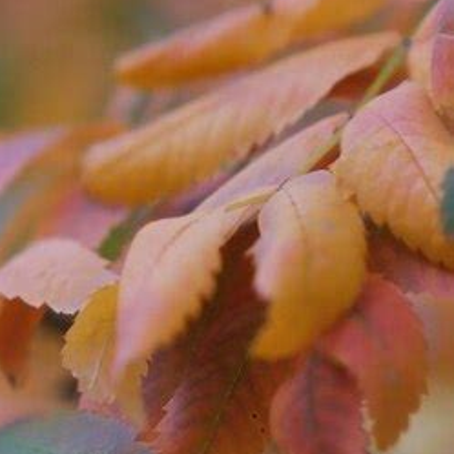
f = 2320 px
The red leaf at x=381, y=356 width? I need it in centimeters.
=> 1.3 centimeters.
Looking at this photo, what's the depth of the red leaf at x=381, y=356?
a: 6.9 centimeters
b: 11.3 centimeters
c: 18.6 centimeters
d: 30.6 centimeters
=> d: 30.6 centimeters
